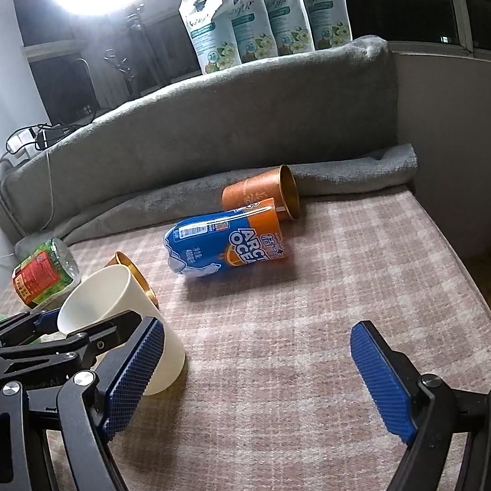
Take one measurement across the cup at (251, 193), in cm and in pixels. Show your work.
True span ~ 10.1 cm
Edge pixels: (222, 194), (298, 192)
Apparent span = sqrt((298 - 222)**2 + (194 - 192)**2) = 76 px
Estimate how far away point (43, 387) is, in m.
0.095
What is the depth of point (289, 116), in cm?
36.5
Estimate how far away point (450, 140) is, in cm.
34.8
